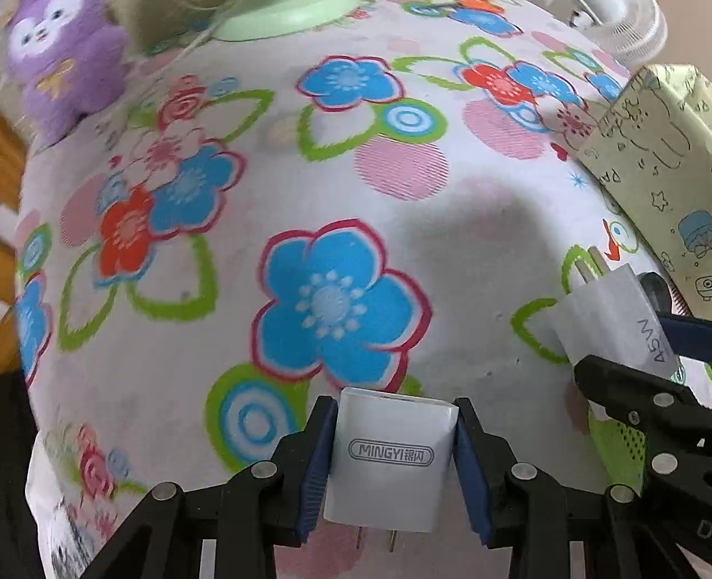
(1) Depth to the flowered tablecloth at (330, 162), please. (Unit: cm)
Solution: 19.5 centimeters
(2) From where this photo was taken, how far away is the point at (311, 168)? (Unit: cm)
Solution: 19.4 centimeters
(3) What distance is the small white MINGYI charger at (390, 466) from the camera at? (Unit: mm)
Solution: 98 millimeters
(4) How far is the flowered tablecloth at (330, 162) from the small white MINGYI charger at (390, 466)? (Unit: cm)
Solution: 16.6 centimeters
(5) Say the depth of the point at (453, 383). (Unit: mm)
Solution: 147 millimeters
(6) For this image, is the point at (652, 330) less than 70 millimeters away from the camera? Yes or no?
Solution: no
